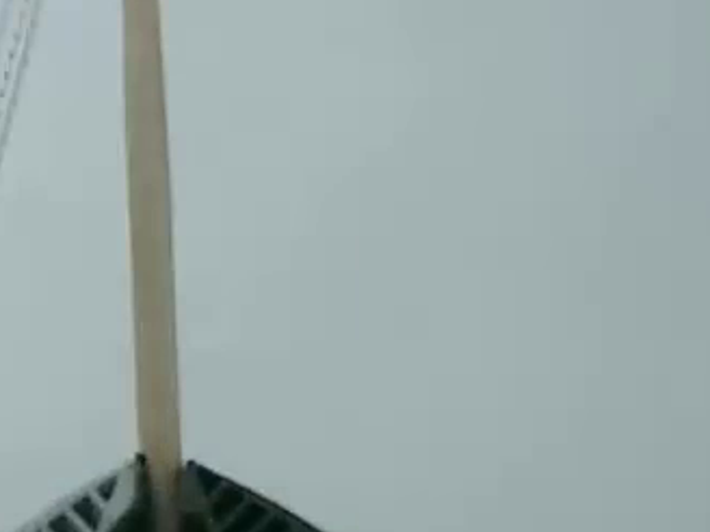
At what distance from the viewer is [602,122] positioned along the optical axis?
1.749 feet

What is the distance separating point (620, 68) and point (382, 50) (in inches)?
4.94

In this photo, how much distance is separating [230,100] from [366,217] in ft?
0.341

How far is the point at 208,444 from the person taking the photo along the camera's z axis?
499 mm

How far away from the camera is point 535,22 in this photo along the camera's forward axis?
55.1 cm

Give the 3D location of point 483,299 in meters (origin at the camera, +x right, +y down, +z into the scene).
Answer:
(0.066, 0.017, 0.510)

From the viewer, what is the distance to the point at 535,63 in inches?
21.43

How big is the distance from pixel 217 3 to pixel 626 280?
27.2cm

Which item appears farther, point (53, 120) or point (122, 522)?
point (53, 120)

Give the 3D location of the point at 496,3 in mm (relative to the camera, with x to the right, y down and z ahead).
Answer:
(76, -143, 555)

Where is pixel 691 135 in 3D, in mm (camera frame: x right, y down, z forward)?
(171, -67, 528)

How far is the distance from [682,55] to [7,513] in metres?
0.429

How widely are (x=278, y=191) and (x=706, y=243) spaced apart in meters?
0.219

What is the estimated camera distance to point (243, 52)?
55.5cm

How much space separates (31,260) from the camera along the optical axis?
20.62 inches

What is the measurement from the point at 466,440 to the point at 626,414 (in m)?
0.078

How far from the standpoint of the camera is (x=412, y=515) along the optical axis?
48.5 centimetres

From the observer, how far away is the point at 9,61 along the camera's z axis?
0.550m

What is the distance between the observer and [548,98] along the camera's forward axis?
0.538 m

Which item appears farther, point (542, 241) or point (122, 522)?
point (542, 241)
